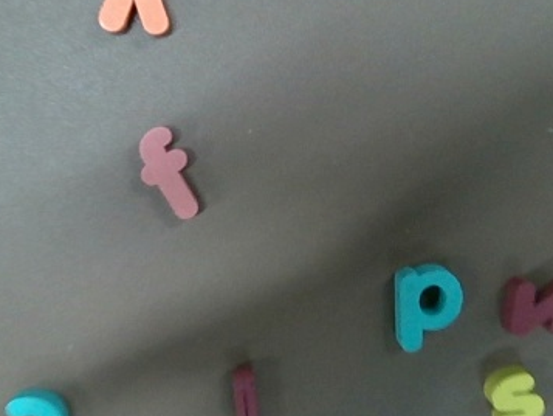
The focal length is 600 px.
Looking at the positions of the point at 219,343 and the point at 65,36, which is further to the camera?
the point at 219,343

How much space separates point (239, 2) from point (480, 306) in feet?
0.477

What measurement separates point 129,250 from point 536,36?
0.540 ft

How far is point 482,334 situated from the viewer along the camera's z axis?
9.42 inches

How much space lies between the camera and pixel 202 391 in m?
0.229

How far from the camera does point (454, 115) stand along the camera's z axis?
0.728 feet

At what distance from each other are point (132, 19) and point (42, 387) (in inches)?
5.46

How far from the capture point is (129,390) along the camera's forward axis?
225 mm

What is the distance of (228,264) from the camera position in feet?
0.726

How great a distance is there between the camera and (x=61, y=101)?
0.204 m

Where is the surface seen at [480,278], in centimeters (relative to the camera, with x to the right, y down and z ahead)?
(7.8, 2.7, 23.5)

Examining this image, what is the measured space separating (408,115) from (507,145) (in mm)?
40

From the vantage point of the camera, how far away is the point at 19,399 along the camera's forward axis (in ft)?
0.700

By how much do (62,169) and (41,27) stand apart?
48mm

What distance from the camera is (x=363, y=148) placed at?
22.0cm

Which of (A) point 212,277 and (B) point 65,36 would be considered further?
(A) point 212,277

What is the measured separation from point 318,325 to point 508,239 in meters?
0.080

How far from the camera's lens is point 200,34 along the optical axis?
0.206 m

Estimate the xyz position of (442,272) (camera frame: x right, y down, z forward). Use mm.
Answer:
(61, 24, 224)

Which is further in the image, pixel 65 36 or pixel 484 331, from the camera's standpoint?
pixel 484 331

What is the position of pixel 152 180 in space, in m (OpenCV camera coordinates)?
(-0.043, -0.009, 0.206)
